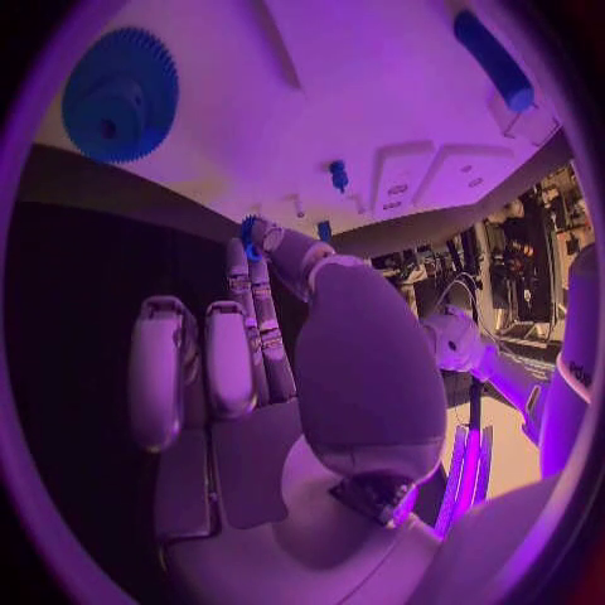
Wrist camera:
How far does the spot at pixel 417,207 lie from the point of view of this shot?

The distance between the lens and the spot at pixel 417,207 is 21.0 centimeters.

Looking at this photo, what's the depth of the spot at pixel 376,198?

In camera coordinates, the spot at pixel 376,198 has a depth of 17.7 centimeters.

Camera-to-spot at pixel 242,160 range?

The range from the camera to the spot at pixel 242,160 is 10.5 centimeters.

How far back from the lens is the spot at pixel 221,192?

The z-distance from the camera to the spot at pixel 221,192 is 13.0 centimeters.

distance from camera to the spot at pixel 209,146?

The spot at pixel 209,146 lies at roughly 8.4 centimeters from the camera.

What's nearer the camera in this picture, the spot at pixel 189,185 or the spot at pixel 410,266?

Of the spot at pixel 189,185 and the spot at pixel 410,266, the camera is closer to the spot at pixel 189,185.

